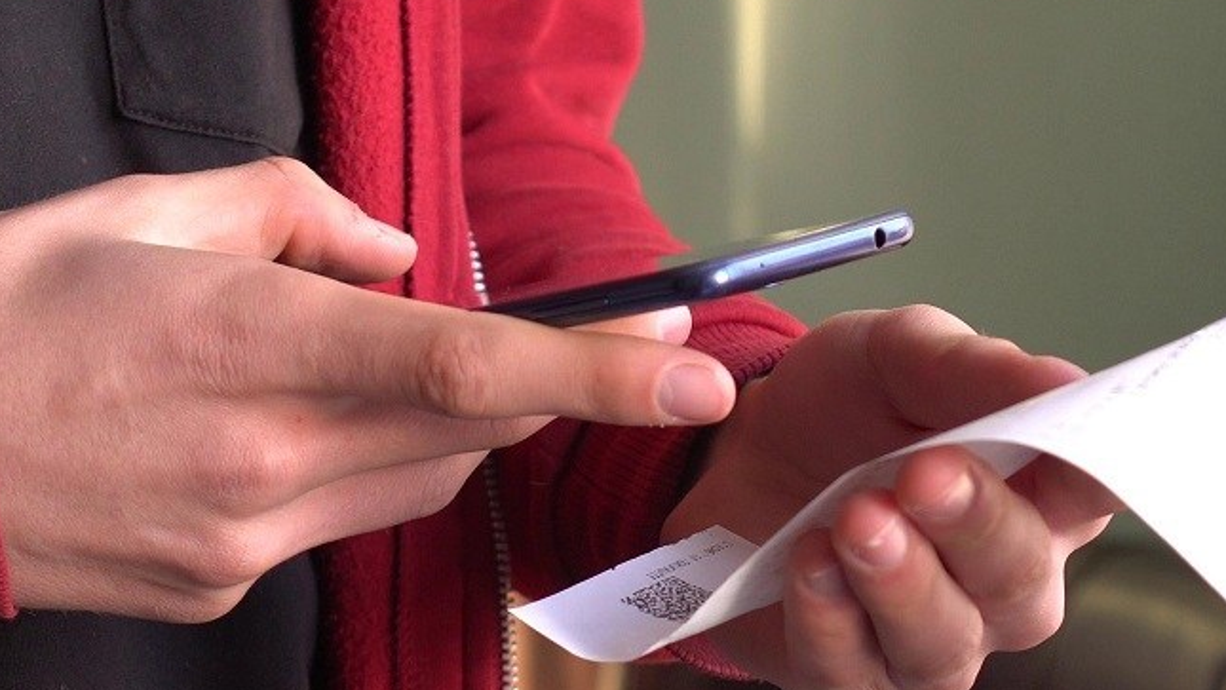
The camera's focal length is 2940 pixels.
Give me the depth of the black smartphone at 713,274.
~26.8 in

